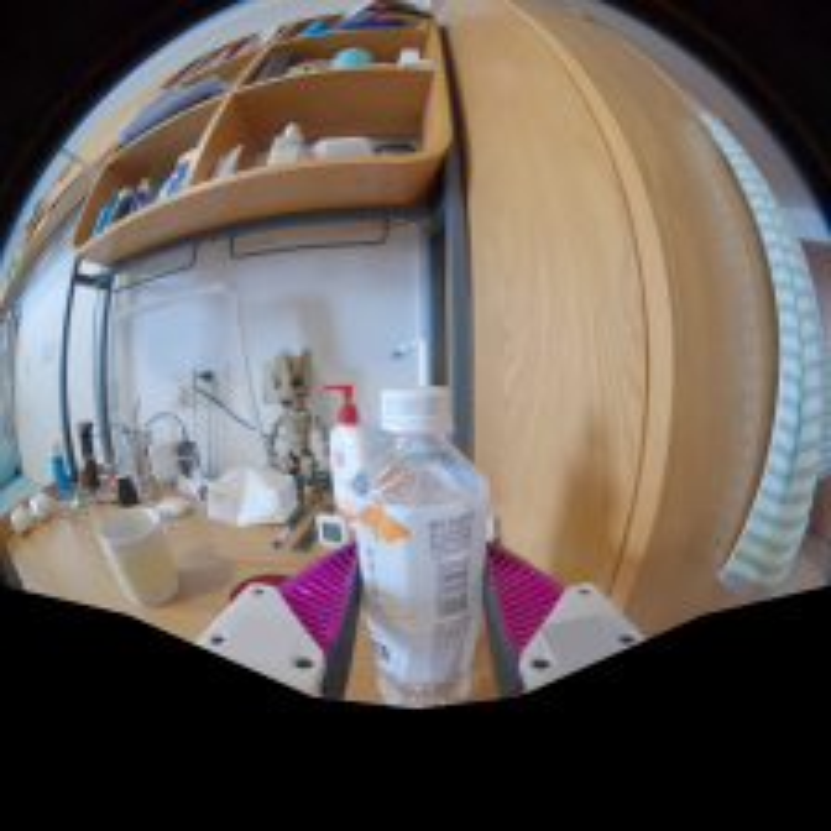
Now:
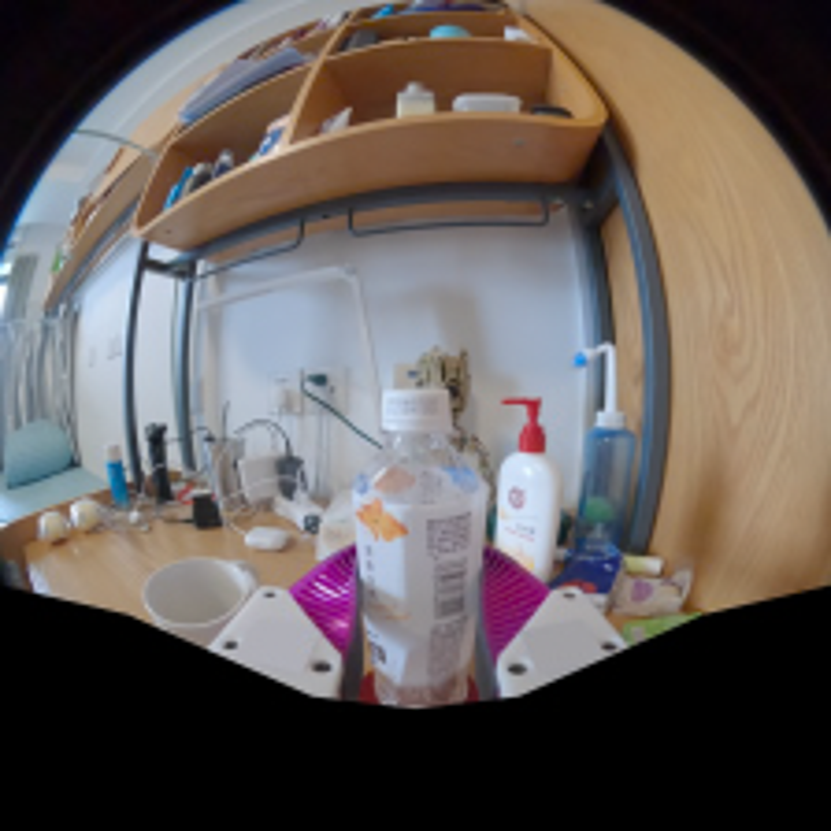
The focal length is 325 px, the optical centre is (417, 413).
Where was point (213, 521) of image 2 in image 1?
[132, 499]
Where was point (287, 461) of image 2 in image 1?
[184, 445]
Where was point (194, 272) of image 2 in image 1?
[111, 287]
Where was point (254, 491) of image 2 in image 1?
[160, 472]
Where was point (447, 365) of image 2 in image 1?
[293, 362]
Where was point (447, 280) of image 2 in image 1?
[307, 289]
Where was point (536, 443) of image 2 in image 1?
[349, 417]
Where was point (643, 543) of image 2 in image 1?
hidden
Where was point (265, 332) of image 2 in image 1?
[165, 337]
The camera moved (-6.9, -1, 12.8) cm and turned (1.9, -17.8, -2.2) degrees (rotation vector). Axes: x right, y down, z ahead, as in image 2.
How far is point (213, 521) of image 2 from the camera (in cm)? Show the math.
In image 1: (132, 499)
Lens distortion: too large to triangulate
Depth by eye ≈ 40.7 cm
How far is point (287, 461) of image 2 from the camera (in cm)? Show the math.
In image 1: (184, 445)
Lens distortion: too large to triangulate
Depth by eye ≈ 48.8 cm
